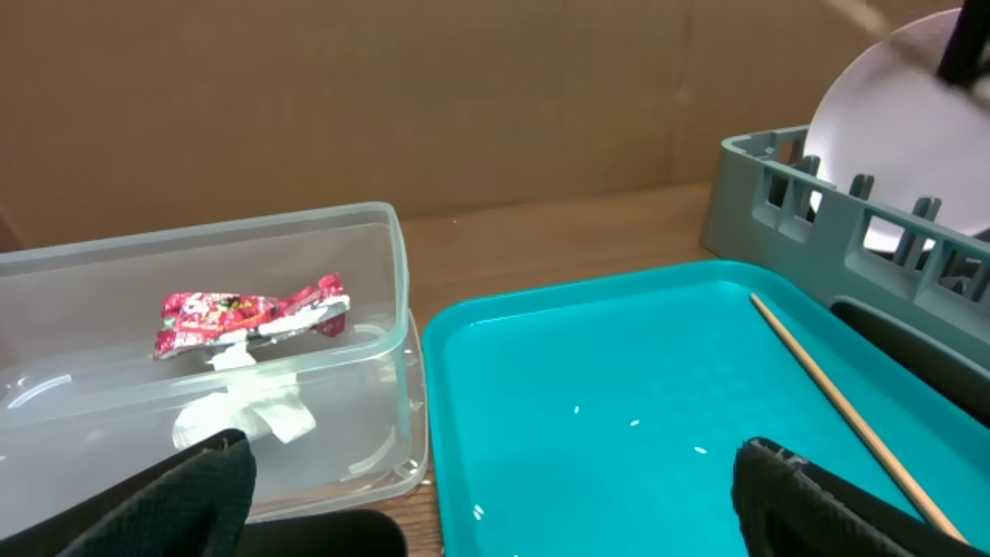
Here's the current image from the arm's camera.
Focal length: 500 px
Question: In a straight line, how far is the chopstick @ (x=899, y=472) from the fingertips? (in cm)
Answer: 28.4 centimetres

